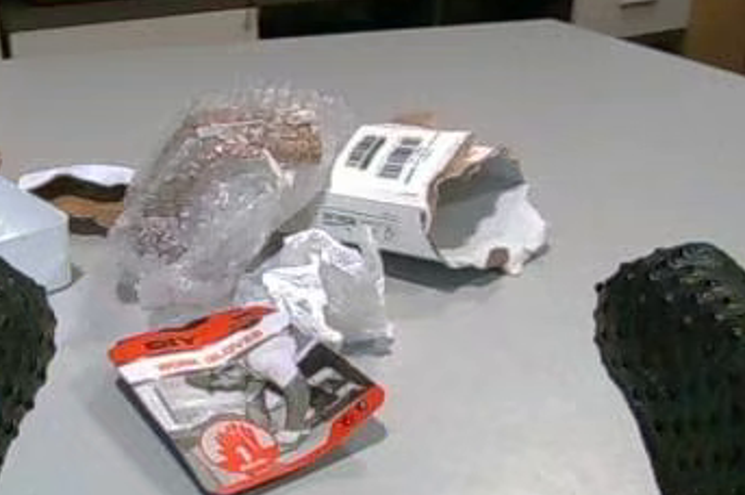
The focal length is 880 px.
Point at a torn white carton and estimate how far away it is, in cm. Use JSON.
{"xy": [439, 196], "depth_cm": 39.7}
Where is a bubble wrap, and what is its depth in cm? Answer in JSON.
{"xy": [246, 157], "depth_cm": 37.2}
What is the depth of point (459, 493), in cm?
26.5
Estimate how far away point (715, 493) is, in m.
0.08
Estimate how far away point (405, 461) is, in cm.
27.7
